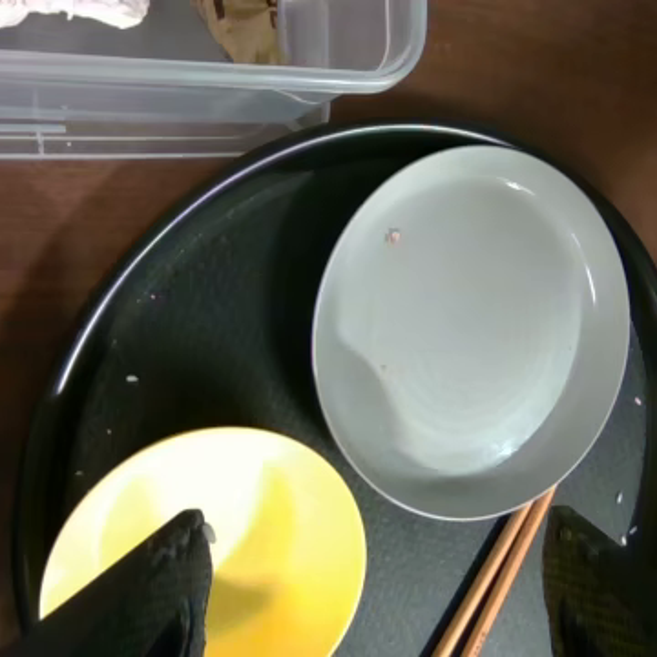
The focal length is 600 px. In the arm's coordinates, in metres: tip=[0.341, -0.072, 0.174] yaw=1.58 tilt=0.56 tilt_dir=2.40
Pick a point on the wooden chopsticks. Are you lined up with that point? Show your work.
Wooden chopsticks: pixel (499, 584)
Going straight down, the gripper lands at: (213, 382)
Offset right in the image ≈ 0.155 m
Offset up in the image ≈ -0.121 m
Image right, in the arm's axes = (cos(yaw), sin(yaw)) = (cos(1.58), sin(1.58)) = (-0.009, 1.000)
Image up, in the arm's axes = (-sin(yaw), cos(yaw)) = (-1.000, -0.009)
Move = offset right × image right + offset up × image up = 0.155 × (-0.009, 1.000) + (-0.121) × (-1.000, -0.009) = (0.120, 0.156) m
New position = tip + move = (0.341, -0.072) + (0.120, 0.156) = (0.461, 0.084) m
Distance to move = √(0.120² + 0.156²) = 0.197 m
Lined up (within 0.02 m)? 0.197 ≥ 0.02, so no
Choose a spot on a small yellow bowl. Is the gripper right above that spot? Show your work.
Small yellow bowl: pixel (221, 526)
Going straight down, the gripper lands at: (213, 382)
Offset right in the image ≈ 0.002 m
Offset up in the image ≈ -0.065 m
Image right, in the arm's axes = (cos(yaw), sin(yaw)) = (cos(1.58), sin(1.58)) = (-0.009, 1.000)
Image up, in the arm's axes = (-sin(yaw), cos(yaw)) = (-1.000, -0.009)
Move = offset right × image right + offset up × image up = 0.002 × (-0.009, 1.000) + (-0.065) × (-1.000, -0.009) = (0.065, 0.003) m
New position = tip + move = (0.341, -0.072) + (0.065, 0.003) = (0.406, -0.069) m
Distance to move = √(0.065² + 0.003²) = 0.065 m
Lined up (within 0.02 m)? 0.065 ≥ 0.02, so no
